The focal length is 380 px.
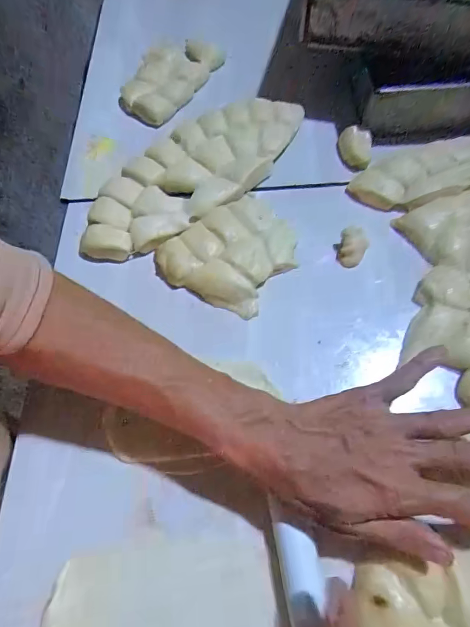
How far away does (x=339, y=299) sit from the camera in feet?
1.559

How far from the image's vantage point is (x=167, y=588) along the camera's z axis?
0.264 meters

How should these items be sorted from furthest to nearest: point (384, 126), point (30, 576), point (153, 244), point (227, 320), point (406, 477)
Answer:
point (227, 320)
point (384, 126)
point (153, 244)
point (30, 576)
point (406, 477)

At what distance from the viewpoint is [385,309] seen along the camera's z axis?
454mm

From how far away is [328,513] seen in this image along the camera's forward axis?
22.7 cm

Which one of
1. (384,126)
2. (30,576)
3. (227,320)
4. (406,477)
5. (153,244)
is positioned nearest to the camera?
(406,477)

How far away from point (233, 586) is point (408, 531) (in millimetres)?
123

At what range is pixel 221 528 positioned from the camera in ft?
0.902

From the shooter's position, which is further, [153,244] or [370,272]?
[370,272]

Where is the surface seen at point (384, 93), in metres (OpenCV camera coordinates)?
(0.156, -0.229, 0.397)

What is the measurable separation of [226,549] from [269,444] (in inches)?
3.76

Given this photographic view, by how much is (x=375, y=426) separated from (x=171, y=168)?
329 millimetres

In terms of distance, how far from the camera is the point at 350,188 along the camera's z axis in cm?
40.4

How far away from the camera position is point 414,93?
1.291 ft

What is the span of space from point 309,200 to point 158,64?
0.919 ft

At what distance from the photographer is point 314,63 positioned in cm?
43.1

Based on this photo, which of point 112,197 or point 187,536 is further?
point 112,197

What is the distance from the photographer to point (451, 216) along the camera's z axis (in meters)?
0.370

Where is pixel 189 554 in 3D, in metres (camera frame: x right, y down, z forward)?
(-0.032, 0.171, 0.271)

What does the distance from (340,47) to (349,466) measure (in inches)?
16.83

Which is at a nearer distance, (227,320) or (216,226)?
(216,226)

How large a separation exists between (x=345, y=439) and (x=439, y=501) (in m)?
0.061

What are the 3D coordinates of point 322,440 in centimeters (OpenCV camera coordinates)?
(5.5, 8.0, 23.8)
